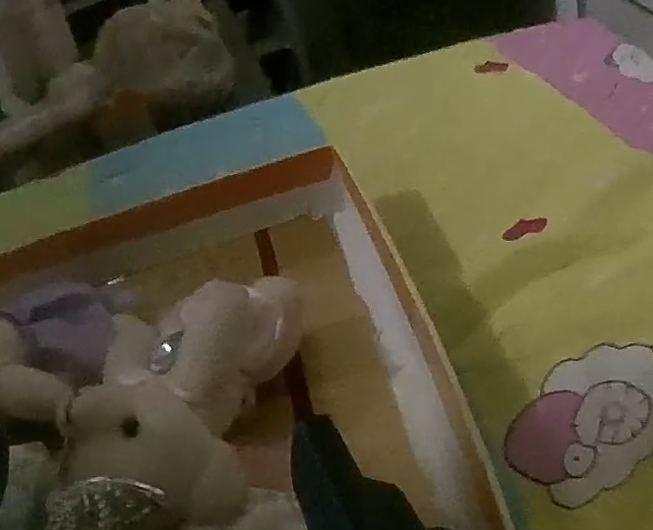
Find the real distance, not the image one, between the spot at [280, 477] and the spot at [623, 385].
0.113 m

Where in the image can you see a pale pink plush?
[237, 323]

